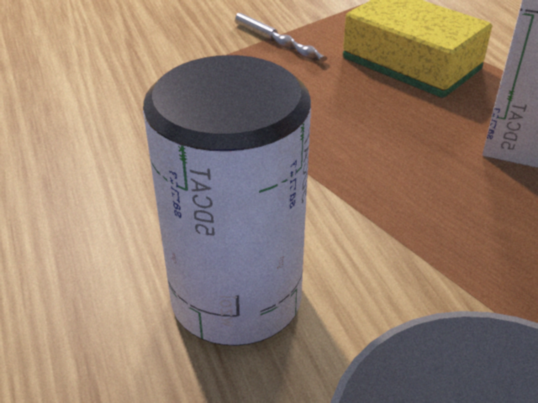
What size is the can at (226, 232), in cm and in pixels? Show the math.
True size ≈ 13.2 cm
Endpoints: (226, 54), (226, 345)
Size in the image = 345 − 54 = 291 px
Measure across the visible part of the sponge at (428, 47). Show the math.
True size ≈ 11.0 cm
Endpoints: (345, 20), (483, 65)
Size in the image = √((483 − 345)² + (65 − 20)²) = 145 px
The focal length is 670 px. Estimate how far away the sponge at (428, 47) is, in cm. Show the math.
Depth = focal length × true size / size in the image = 670 × 11.0 / 145 = 50.8 cm
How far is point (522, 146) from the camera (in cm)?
41.7
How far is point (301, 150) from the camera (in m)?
0.261
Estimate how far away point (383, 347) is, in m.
0.276
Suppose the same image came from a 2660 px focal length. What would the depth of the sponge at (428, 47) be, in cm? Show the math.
Depth = focal length × true size / size in the image = 2660 × 11.0 / 145 = 201.8 cm
